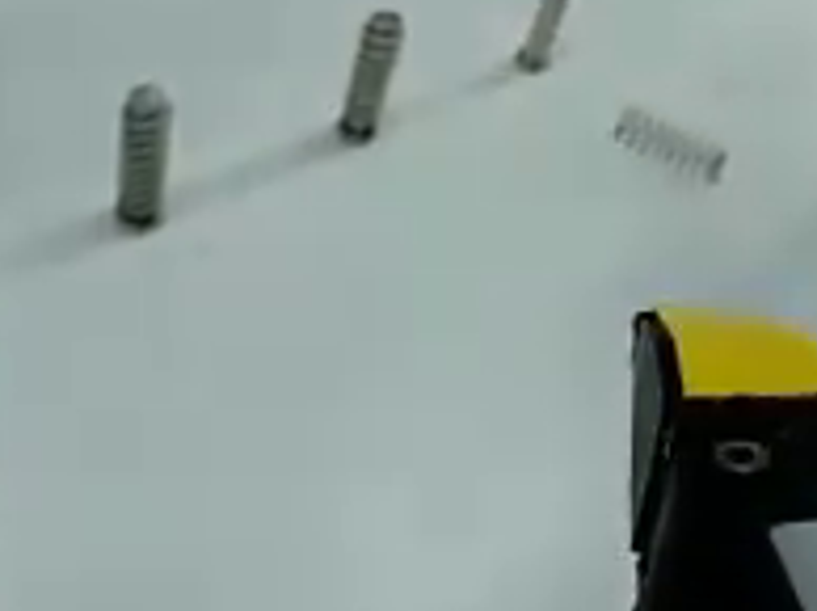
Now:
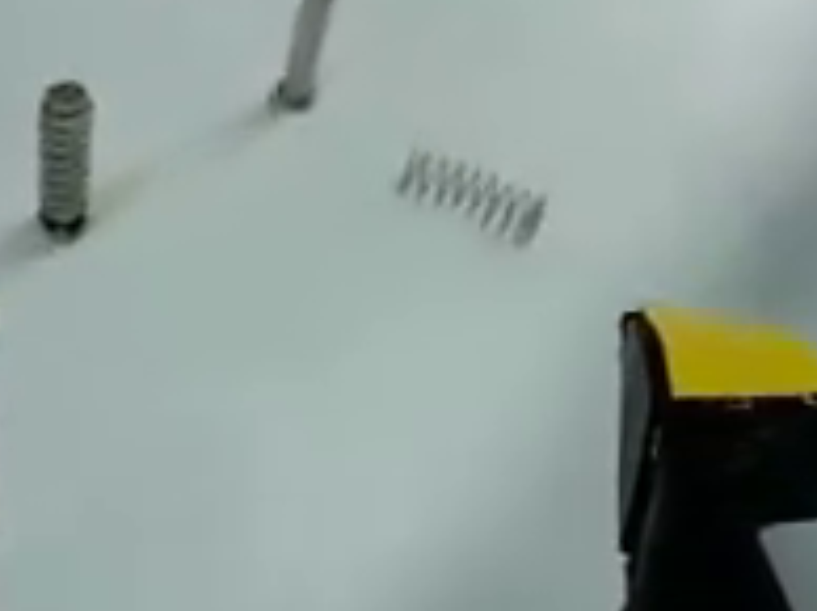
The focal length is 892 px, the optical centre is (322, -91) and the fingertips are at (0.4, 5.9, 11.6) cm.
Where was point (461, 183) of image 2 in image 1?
[661, 136]
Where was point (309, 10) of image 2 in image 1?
out of view
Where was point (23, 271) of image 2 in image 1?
[305, 174]
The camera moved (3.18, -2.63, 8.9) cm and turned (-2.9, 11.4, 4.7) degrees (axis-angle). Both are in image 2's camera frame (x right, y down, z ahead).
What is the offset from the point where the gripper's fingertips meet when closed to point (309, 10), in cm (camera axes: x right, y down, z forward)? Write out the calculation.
In image 1: out of view, so can't triangulate
Depth by eye: about 30.7 cm
Right of the camera = (x - centre x) * depth / focal length = (309 - 322) * 30.7 / 892 = -0.4 cm
Down from the camera = (y - centre y) * depth / focal length = (10 - (-91)) * 30.7 / 892 = 3.5 cm
From the fingertips = (right, down, depth) - fingertips = (-0.4, 3.5, 30.7) - (0.4, 5.9, 11.6) = (-0.8, -2.4, 19.1) cm
Would the fingertips close on that exact spot? no
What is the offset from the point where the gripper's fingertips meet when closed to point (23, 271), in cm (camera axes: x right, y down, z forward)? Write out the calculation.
In image 1: (305, 174)
Lens distortion: too large to triangulate
Depth by eye: about 24.2 cm
Right of the camera: about -9.0 cm
Down from the camera: about 10.9 cm
From the fingertips = (right, down, depth) - fingertips = (-9.0, 10.9, 24.2) - (0.4, 5.9, 11.6) = (-9.4, 5.0, 12.6) cm
Would the fingertips close on that exact spot? no
